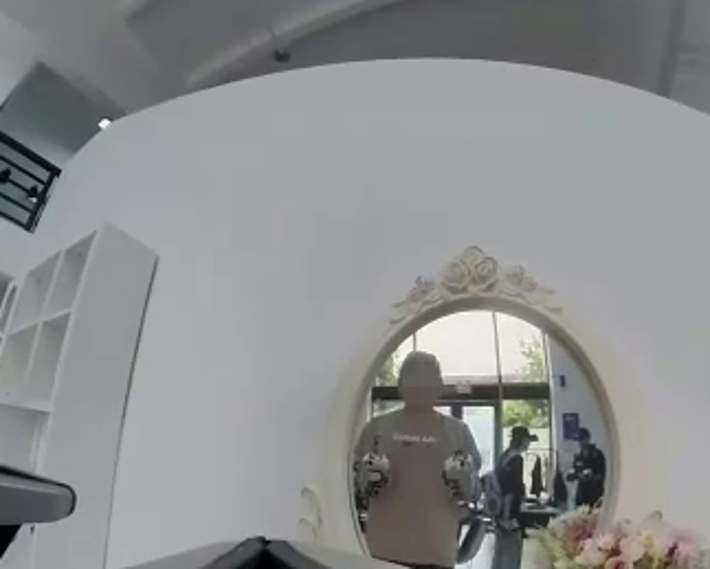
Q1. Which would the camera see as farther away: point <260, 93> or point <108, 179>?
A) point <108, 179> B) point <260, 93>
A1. A

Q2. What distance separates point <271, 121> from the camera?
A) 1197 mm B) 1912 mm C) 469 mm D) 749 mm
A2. A

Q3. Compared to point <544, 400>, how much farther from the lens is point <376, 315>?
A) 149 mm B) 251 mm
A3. A

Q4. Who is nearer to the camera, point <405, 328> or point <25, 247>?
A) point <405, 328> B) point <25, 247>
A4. A

